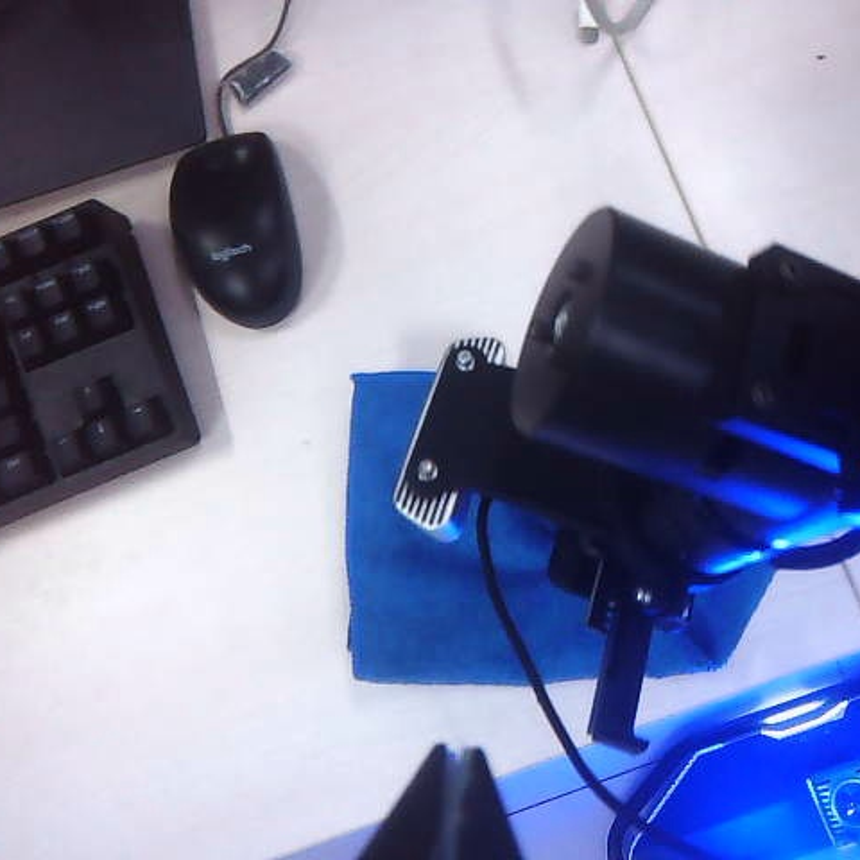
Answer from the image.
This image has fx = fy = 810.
1. If the image is turned a quarter turn counterclockwise, does the black mouse at <237, 223> end up lower or higher than the rag at <414, 593>?
lower
2. Sweeping across the picture rightward, which of the black mouse at <237, 223> or the rag at <414, 593> gets touched first?
the black mouse
3. If a printer prints this photo starting from its top edge, which of the black mouse at <237, 223> or the rag at <414, 593> gets printed first?
the black mouse
